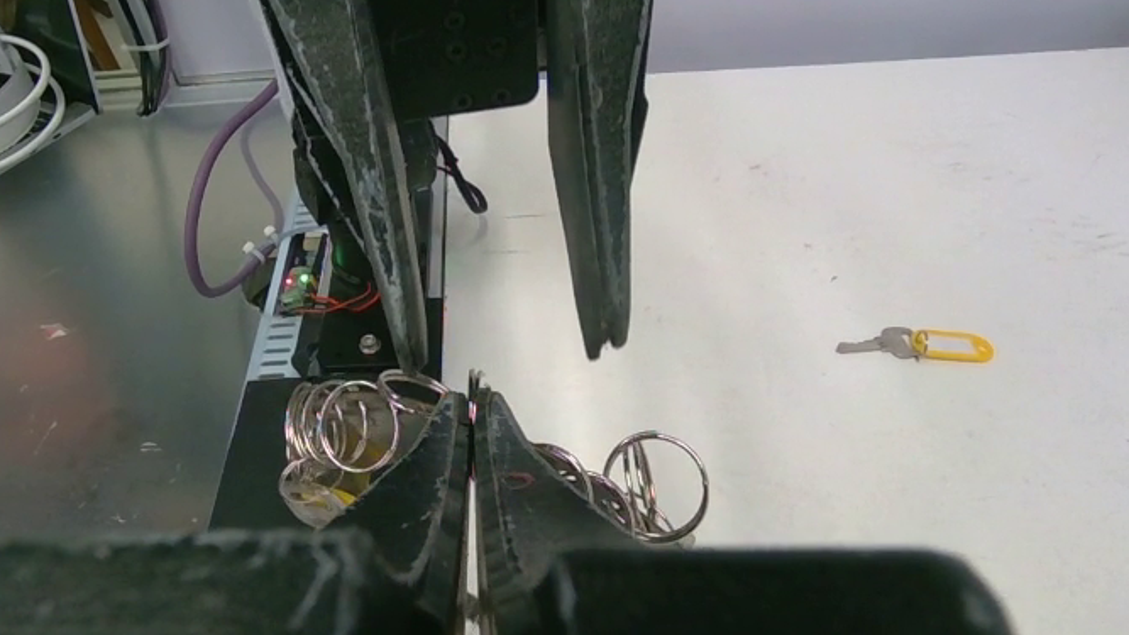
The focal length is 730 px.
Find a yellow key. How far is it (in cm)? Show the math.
Location: (955, 346)
Endpoints: (912, 342), (991, 349)
Span in the image = √((991 − 912)² + (349 − 342)²) = 79 px
True span ≈ 5.0 cm
Distance = focal length × true span / span in the image = 730 × 5.0 / 79 = 46.2 cm
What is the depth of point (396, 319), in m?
0.140
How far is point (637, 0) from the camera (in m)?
0.133
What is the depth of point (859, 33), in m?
0.724
